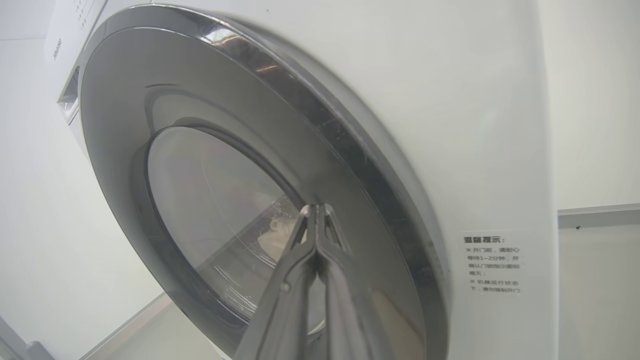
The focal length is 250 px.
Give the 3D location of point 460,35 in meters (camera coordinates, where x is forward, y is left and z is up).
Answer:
(0.118, -0.070, 0.080)

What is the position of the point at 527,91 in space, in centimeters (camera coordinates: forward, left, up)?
(11.6, -10.2, 5.2)

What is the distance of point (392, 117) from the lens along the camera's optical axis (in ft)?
0.496

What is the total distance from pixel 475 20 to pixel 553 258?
0.142 m

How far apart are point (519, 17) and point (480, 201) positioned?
9.5cm

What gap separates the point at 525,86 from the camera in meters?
0.115

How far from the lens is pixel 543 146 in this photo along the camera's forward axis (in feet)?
0.403

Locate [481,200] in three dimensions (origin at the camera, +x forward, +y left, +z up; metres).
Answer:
(0.149, -0.099, -0.001)

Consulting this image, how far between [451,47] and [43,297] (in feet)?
4.032

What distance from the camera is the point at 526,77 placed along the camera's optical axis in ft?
0.373

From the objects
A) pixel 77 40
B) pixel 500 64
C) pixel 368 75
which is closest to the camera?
pixel 500 64

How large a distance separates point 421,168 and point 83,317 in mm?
1197

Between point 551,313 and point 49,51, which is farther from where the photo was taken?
point 49,51

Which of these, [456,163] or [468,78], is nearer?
[468,78]

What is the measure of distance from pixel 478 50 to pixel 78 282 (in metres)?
1.201

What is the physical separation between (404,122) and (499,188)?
0.222 ft

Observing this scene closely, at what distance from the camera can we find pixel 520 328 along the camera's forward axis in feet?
0.566

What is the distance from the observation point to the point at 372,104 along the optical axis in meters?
0.152

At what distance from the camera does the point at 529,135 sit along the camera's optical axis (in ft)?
0.405

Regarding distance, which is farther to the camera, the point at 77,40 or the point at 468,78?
the point at 77,40

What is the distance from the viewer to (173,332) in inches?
36.15

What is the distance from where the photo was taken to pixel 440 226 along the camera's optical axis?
167mm

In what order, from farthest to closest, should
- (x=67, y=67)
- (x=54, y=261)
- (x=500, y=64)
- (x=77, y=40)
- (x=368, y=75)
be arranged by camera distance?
(x=54, y=261) > (x=67, y=67) > (x=77, y=40) > (x=368, y=75) > (x=500, y=64)
